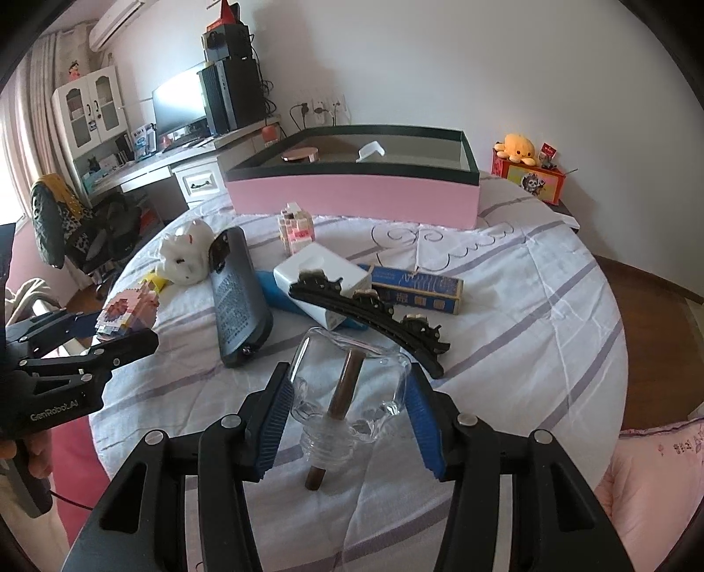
When you look at this picture and think about how far things are from the camera, which would you say is nearer, the round copper-coloured lid at <300, 155> or the blue printed carton at <416, 291>? Use a full sentence.
Looking at the round copper-coloured lid at <300, 155> and the blue printed carton at <416, 291>, what sits nearer the lens is the blue printed carton.
What depth would a depth sensor at the camera report for point <126, 198> (cm)? A rough figure will do. Use a full sentence.
Point <126, 198> is at a depth of 145 centimetres.
Need the farther of the white boxy block at <316, 259> and point <283, 89> from the camera. Use a full sentence.
Of the two, the white boxy block at <316, 259> and point <283, 89>, the farther is point <283, 89>.
how much deeper in the frame is the long dark matte case at <240, 304> than the black curved hair clip at <374, 319>
Give it in cm. A rough figure will do. Use a full sentence.
From the camera, the long dark matte case at <240, 304> is more distant than the black curved hair clip at <374, 319> by 3 centimetres.
How far is the pink box at <352, 198> from where the picture was taken (cm)? A rough figure will do. Use a full sentence.
The image puts the pink box at <352, 198> at a depth of 25 centimetres.
Can you tell how far the bed at <506, 308> is from the camera (cm)? A rough figure will do. Use a full sentence.
From where the picture was taken, the bed at <506, 308> is about 16 centimetres away.
Can you tell how far point <167, 365> is from the camera (cm)? A rough figure will do. Use a full sentence.
Seen from the camera, point <167, 365> lies at a depth of 16 centimetres.
